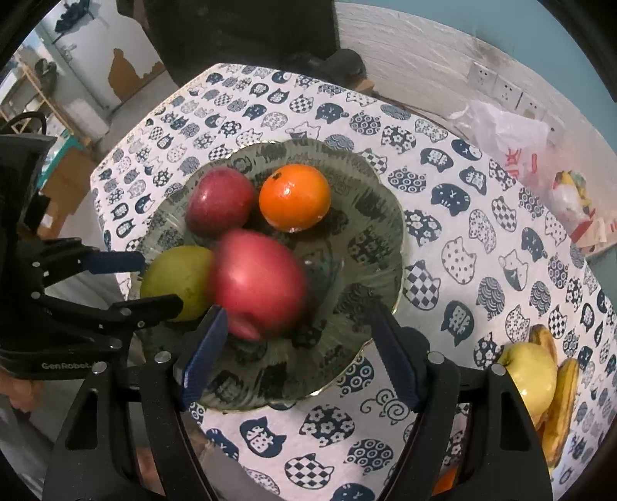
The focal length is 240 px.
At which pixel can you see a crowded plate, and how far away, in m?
(378, 216), 0.209 m

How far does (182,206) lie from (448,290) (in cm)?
27.3

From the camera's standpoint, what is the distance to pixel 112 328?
92 mm

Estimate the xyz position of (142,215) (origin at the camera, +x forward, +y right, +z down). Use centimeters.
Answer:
(28.2, -21.9, -4.8)

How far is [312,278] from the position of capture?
0.670 feet

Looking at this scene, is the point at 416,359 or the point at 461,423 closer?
the point at 416,359

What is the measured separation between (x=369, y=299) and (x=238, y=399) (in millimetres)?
132

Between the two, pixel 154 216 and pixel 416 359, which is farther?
pixel 154 216

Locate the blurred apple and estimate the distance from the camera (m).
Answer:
(258, 281), 0.143 m

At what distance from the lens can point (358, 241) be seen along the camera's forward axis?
0.205 m

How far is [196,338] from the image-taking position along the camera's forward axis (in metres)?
0.085

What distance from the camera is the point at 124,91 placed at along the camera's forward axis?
144.2 cm

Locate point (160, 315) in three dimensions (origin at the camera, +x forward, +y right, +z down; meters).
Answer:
(0.130, -0.088, 0.042)

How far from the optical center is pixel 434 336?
0.159 meters

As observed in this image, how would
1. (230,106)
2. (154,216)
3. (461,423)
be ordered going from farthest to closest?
(230,106) > (154,216) > (461,423)

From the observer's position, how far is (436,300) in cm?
16.5

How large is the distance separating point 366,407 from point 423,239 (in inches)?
5.64

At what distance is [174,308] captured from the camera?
141 mm

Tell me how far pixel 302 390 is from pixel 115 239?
0.300 m
